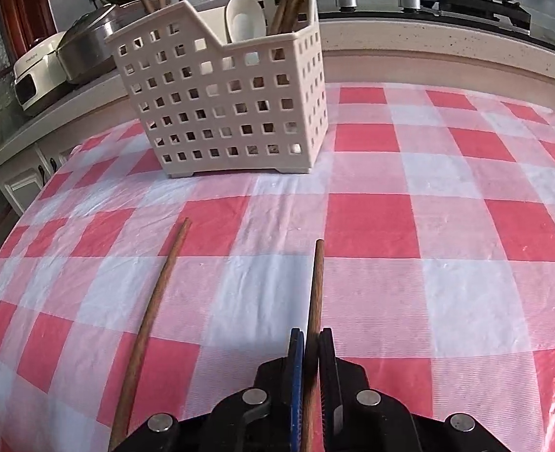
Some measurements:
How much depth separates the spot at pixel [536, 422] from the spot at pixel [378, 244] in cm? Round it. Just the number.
9

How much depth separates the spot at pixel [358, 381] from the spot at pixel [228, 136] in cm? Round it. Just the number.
15

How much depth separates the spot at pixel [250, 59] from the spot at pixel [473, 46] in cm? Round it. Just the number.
10

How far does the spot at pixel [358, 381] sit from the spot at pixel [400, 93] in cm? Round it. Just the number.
36

